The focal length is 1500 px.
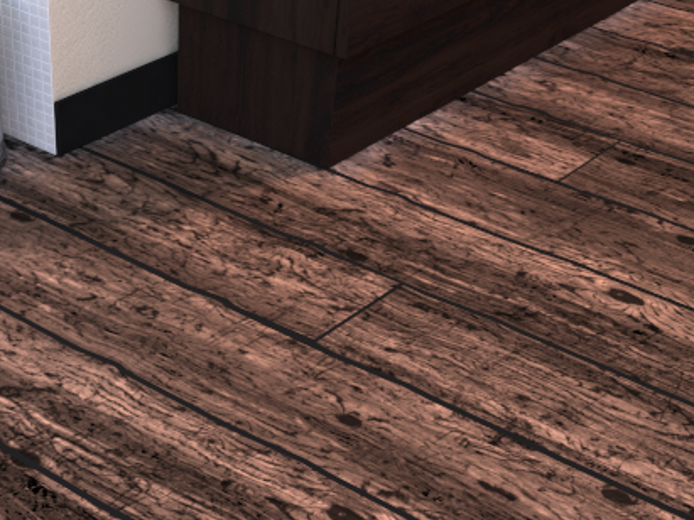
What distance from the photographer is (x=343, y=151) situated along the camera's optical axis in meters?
2.42

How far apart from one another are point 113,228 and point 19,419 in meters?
0.48

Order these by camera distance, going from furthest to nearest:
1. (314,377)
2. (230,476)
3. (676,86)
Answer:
(676,86)
(314,377)
(230,476)

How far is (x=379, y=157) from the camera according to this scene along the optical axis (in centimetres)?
245

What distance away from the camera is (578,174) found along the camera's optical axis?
244 centimetres

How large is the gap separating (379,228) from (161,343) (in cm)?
45

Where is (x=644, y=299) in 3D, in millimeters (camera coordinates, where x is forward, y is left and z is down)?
(2122, -411, 57)

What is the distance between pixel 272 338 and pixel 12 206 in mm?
513

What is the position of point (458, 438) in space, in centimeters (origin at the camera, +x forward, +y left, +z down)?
(182, -13, 22)

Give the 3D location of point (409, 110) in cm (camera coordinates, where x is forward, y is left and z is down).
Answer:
(254, -10, -25)

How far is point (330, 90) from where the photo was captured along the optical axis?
233cm

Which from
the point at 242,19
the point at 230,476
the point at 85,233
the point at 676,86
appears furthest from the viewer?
the point at 676,86

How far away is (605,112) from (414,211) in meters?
0.53

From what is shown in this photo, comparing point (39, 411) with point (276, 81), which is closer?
point (39, 411)

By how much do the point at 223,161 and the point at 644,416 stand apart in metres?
0.84

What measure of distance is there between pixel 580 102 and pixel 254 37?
2.10 feet

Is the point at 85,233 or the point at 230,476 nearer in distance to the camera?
the point at 230,476

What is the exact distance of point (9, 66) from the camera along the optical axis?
7.73 feet

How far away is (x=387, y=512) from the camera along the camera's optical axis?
1687 millimetres

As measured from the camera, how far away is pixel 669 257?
2.23 meters

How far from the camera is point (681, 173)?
2468 mm

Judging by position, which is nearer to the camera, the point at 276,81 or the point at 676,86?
the point at 276,81

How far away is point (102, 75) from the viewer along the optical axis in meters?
2.40
